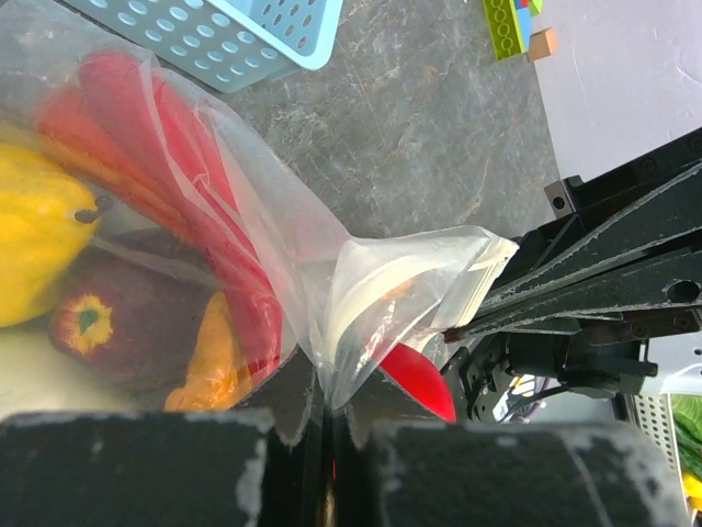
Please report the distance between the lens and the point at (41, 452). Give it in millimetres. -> Roughly 31mm.
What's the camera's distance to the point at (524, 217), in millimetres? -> The depth is 613mm.
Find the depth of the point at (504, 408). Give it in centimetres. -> Estimated at 55.4cm.
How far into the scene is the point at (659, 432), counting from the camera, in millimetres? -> Depth: 815mm.
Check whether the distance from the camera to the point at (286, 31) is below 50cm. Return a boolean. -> True
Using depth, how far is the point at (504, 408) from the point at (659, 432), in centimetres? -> Around 45.1cm, point to point.
